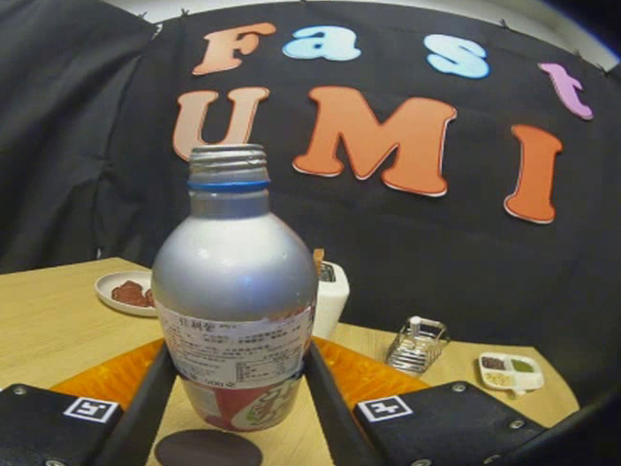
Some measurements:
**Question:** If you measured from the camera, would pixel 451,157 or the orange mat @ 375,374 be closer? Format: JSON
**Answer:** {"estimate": "orange mat @ 375,374"}

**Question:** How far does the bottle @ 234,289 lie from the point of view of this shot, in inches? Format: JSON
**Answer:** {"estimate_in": 3.4}

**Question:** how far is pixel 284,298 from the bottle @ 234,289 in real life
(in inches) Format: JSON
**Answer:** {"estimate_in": 0.7}

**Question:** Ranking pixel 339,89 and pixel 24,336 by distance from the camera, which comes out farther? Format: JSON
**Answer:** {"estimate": "pixel 339,89"}

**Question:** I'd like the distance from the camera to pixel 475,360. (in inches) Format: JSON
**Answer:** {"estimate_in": 20.8}

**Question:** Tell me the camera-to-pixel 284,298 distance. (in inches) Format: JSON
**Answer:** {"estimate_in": 3.7}

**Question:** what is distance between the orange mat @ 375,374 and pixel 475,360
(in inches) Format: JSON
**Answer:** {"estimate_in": 23.3}

